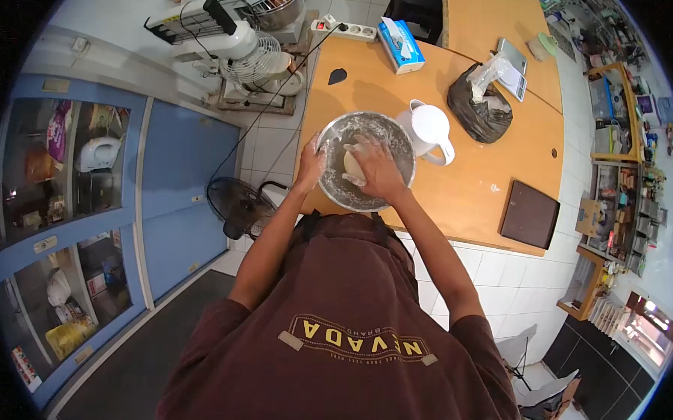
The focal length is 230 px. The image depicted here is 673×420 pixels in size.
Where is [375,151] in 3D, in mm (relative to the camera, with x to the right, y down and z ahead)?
(89, -134, 513)

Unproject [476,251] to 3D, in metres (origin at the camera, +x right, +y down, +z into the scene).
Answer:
(1.097, 0.311, 1.555)

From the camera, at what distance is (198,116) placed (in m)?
0.90

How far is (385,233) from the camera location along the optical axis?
544 millimetres

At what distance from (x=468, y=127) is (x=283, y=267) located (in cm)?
74.7

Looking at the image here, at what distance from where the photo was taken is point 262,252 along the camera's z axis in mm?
415

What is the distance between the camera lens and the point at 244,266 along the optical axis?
1.310 ft

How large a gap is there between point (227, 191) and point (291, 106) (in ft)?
2.12

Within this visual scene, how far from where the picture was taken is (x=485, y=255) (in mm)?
1493

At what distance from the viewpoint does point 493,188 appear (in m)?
0.75

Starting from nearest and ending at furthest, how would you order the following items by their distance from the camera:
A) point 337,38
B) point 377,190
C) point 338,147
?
point 377,190
point 338,147
point 337,38

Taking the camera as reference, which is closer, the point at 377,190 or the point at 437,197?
the point at 377,190

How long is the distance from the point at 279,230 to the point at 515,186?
0.90 m

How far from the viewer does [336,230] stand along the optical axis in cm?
51.6

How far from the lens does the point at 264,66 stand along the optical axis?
958mm

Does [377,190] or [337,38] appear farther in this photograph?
[337,38]

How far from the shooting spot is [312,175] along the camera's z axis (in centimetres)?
48.9

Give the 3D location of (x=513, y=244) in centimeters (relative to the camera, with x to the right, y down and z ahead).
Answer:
(73.6, 13.2, 75.1)

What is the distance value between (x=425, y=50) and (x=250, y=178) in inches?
50.21

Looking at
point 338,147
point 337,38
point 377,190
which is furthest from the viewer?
point 337,38

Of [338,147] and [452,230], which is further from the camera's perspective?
[452,230]

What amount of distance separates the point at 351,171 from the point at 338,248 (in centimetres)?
24.5

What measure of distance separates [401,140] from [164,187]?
852 millimetres
